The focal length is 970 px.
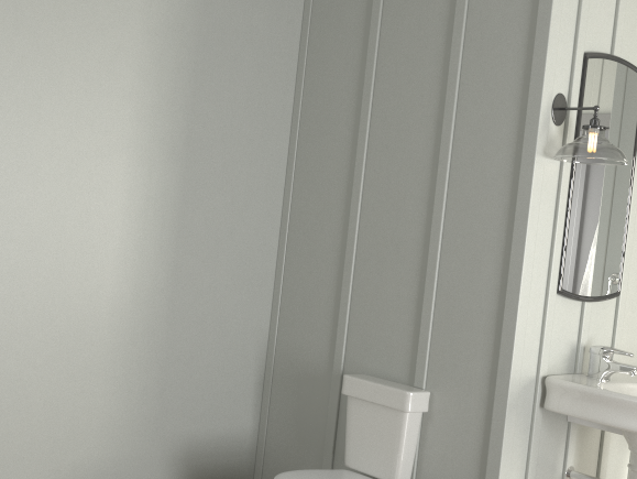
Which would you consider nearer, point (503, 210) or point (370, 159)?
point (503, 210)

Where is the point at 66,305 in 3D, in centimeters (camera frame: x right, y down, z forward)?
(-91, 24, 344)

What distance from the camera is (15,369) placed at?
3311 millimetres

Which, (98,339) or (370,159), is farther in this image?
(370,159)

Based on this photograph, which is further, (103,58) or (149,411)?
(149,411)

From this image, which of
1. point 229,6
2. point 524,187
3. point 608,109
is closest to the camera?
point 524,187

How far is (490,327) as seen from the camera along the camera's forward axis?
3428 millimetres

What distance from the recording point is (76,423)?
11.5ft

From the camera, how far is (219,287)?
3.95 meters

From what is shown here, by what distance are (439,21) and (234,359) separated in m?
1.57

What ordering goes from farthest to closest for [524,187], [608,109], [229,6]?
[229,6] > [608,109] > [524,187]

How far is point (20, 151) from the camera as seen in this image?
325cm

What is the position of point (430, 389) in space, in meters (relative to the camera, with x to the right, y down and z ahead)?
(0.40, 0.54, 3.58)

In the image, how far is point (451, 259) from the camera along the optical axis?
355 centimetres

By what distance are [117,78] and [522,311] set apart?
64.6 inches

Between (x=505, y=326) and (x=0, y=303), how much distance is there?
1.72 metres

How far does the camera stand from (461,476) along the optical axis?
347cm

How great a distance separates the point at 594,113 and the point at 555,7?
0.38 metres

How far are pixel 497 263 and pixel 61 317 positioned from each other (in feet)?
5.06

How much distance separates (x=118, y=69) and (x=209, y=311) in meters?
1.04

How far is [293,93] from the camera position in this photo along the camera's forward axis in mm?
4151

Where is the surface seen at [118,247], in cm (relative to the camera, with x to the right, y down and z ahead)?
(-75, 3, 358)

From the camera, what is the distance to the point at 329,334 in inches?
155
